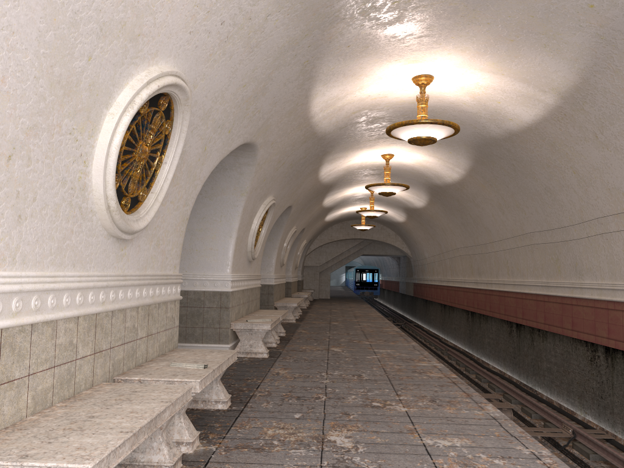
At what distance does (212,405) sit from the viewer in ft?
16.2

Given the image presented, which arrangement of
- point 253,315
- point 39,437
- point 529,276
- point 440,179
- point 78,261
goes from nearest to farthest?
point 39,437
point 78,261
point 253,315
point 529,276
point 440,179

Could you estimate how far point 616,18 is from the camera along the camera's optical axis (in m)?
5.01

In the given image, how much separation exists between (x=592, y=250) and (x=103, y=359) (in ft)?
24.5

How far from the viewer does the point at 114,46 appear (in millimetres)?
2963

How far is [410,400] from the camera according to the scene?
550cm

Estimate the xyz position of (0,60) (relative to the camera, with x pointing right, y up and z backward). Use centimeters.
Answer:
(-127, 71, -221)

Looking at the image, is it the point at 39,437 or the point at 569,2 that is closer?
the point at 39,437

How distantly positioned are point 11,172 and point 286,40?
3.16 m

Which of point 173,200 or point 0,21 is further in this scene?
point 173,200

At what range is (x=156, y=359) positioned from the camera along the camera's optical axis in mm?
4546

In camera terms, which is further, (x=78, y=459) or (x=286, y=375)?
(x=286, y=375)

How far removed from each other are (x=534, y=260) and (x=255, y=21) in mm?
8458

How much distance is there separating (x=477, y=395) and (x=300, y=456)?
277 cm

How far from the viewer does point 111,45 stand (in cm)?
293

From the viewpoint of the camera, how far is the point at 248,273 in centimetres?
981

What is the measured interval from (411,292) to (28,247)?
86.3ft

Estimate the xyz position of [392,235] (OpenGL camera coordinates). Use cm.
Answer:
(396, -7, -2653)

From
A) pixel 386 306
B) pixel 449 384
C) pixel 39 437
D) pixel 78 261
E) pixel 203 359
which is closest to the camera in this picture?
pixel 39 437

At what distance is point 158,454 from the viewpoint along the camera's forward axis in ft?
10.9

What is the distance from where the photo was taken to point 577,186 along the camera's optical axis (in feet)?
26.7

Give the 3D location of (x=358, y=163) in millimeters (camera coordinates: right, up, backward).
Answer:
(1106, 1684, -12820)

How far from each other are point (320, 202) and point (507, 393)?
7.86 metres
